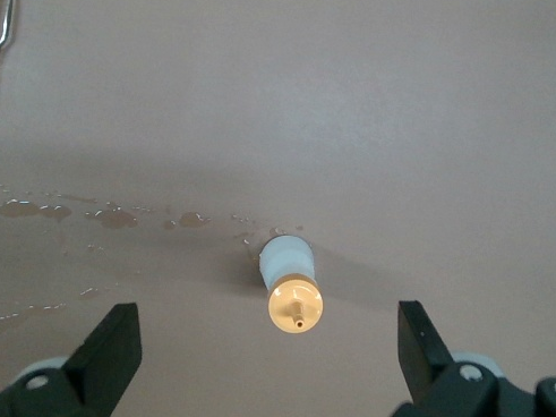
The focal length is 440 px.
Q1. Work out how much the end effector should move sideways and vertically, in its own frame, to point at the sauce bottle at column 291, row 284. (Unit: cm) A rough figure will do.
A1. It's 1 centimeter right and 10 centimeters down in the gripper's frame.

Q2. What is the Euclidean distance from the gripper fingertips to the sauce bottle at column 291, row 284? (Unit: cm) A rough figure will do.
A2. Close to 27 centimeters.

